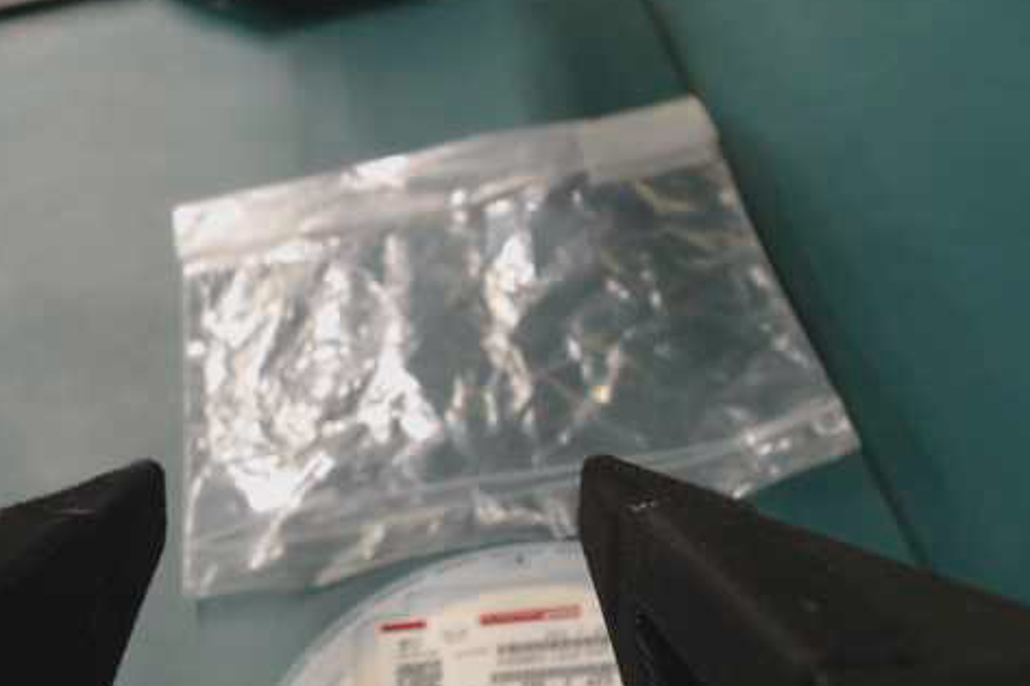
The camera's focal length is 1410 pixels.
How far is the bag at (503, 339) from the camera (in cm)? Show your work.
Real span: about 21.4 cm
Opposite edges: (186, 410), (775, 279)
Span in pixels = sqrt((775 - 186)^2 + (410 - 279)^2) = 603 px
Distance = focal length * real span / span in pixels = 1410 * 21.4 / 603 = 50.0 cm
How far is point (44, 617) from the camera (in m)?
0.121
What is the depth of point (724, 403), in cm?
46.4
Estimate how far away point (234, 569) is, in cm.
46.0
